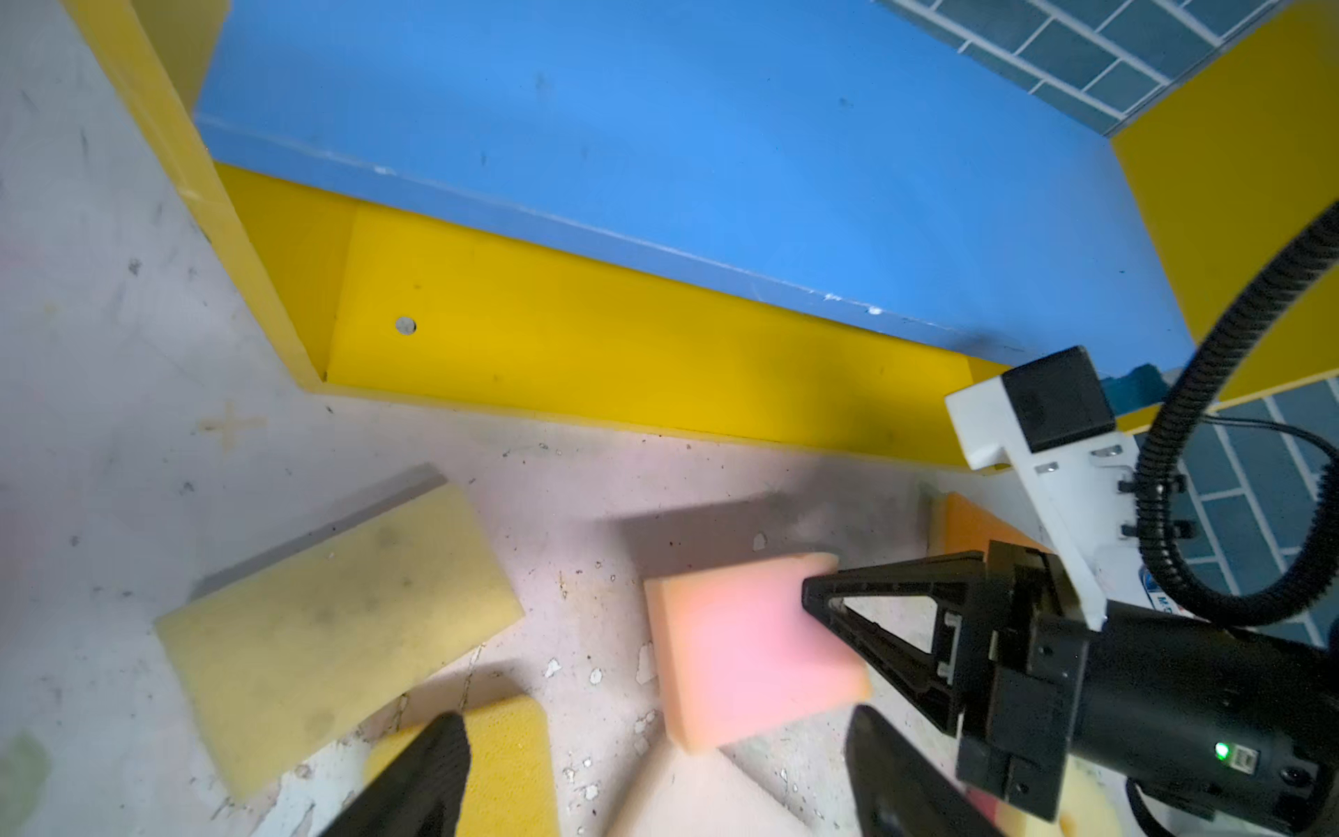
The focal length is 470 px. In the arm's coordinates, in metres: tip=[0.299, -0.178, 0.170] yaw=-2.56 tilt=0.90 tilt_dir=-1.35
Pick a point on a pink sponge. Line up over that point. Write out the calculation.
Pink sponge: at (755, 667)
Going straight down, the gripper lands at: (515, 684)
Gap right in the picture ~ 0.093 m
Gap up in the picture ~ 0.006 m
Picture right, in the arm's axes = (cos(yaw), sin(yaw)) = (cos(-2.56), sin(-2.56)) = (-0.836, -0.549)
Picture up, in the arm's axes = (-sin(yaw), cos(yaw)) = (0.549, -0.836)
Move = gap right * picture right + gap up * picture up = 0.093 * (-0.836, -0.549) + 0.006 * (0.549, -0.836) = (-0.074, -0.056) m
Goal = tip + move = (0.299, -0.178) + (-0.074, -0.056) = (0.225, -0.234) m
Distance to move = sqrt((-0.074)**2 + (-0.056)**2) = 0.093 m
Already lined up (within 0.02 m)? 0.093 >= 0.02, so no
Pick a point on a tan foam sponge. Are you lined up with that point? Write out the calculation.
Tan foam sponge: at (295, 649)
Going straight down, the gripper lands at: (515, 684)
Gap right in the picture ~ -0.088 m
Gap up in the picture ~ 0.016 m
Picture right, in the arm's axes = (cos(yaw), sin(yaw)) = (cos(-2.56), sin(-2.56)) = (-0.836, -0.549)
Picture up, in the arm's axes = (-sin(yaw), cos(yaw)) = (0.549, -0.836)
Move = gap right * picture right + gap up * picture up = -0.088 * (-0.836, -0.549) + 0.016 * (0.549, -0.836) = (0.082, 0.035) m
Goal = tip + move = (0.299, -0.178) + (0.082, 0.035) = (0.381, -0.143) m
Distance to move = sqrt(0.082**2 + 0.035**2) = 0.089 m
Lined up (within 0.02 m)? 0.089 >= 0.02, so no
